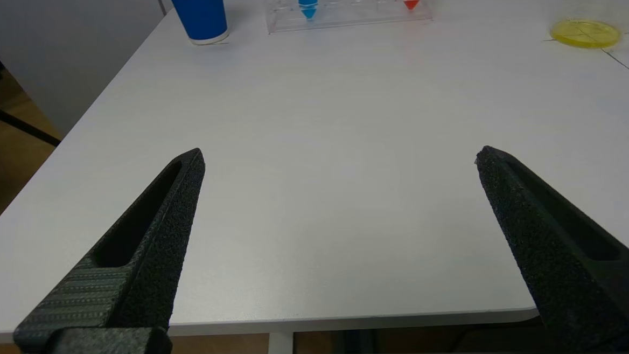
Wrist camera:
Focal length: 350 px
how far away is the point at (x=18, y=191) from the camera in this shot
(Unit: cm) It's 148.1 centimetres away.
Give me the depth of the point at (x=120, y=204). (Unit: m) Somewhere near 0.295 metres.
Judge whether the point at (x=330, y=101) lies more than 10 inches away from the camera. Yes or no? yes
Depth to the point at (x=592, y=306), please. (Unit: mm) The point at (x=592, y=306) sits about 68 millimetres away.
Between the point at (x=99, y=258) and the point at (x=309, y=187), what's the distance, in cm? About 21.5 centimetres.
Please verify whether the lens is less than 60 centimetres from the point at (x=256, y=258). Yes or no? yes
